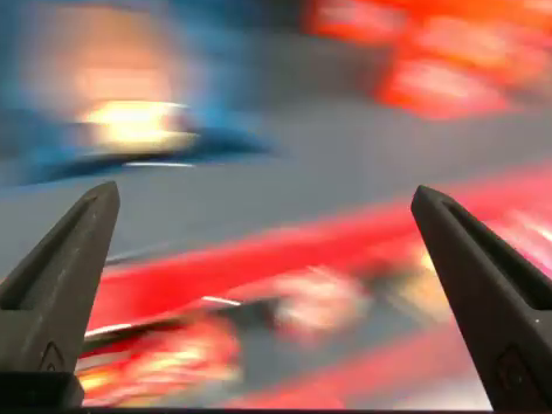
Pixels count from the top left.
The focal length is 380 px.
Out of the spot at x=328, y=264 and the spot at x=454, y=87, closest to the camera is the spot at x=328, y=264.
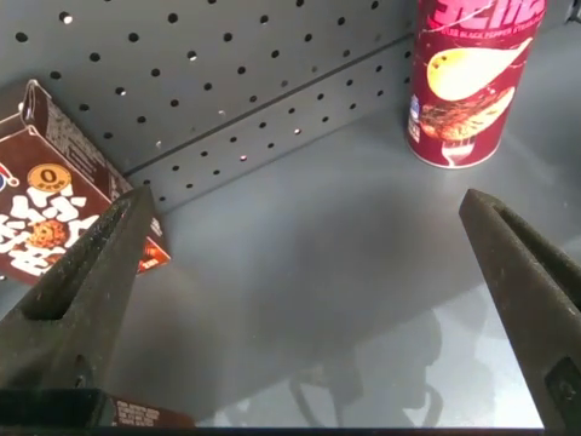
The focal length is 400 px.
Out of the spot at x=269, y=171 and the spot at x=187, y=138, closest to the camera is the spot at x=187, y=138.
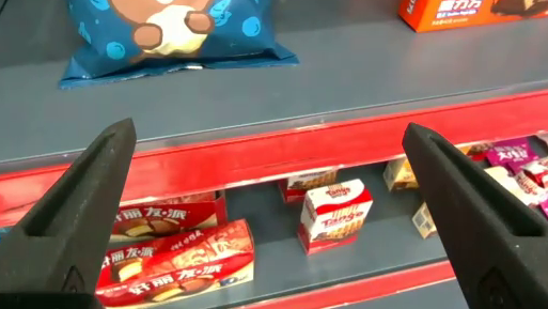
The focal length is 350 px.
Out of the spot at x=533, y=130 and the spot at x=247, y=171, closest to the camera is the spot at x=247, y=171.
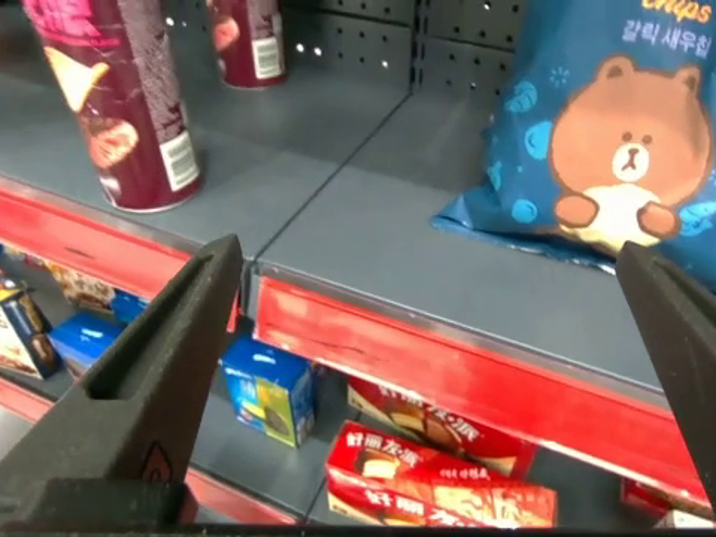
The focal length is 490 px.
Out of the spot at x=108, y=88 and the spot at x=134, y=472, closest to the camera is the spot at x=134, y=472.
